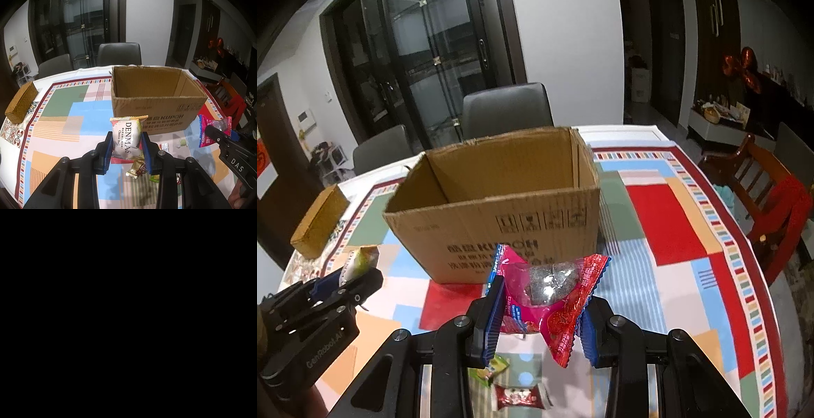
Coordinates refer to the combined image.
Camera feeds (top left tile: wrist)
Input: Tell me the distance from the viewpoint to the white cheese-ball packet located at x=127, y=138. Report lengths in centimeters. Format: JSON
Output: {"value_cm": 9.7}
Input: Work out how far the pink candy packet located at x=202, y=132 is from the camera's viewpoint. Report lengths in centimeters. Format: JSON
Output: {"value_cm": 12.8}
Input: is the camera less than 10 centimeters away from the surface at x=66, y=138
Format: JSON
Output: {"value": false}
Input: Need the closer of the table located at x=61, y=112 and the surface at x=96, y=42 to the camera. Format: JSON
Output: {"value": "table located at x=61, y=112"}
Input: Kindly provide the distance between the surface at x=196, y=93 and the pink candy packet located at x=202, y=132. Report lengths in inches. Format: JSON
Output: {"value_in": 5.8}
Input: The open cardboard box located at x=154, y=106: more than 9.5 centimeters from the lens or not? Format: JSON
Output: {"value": true}
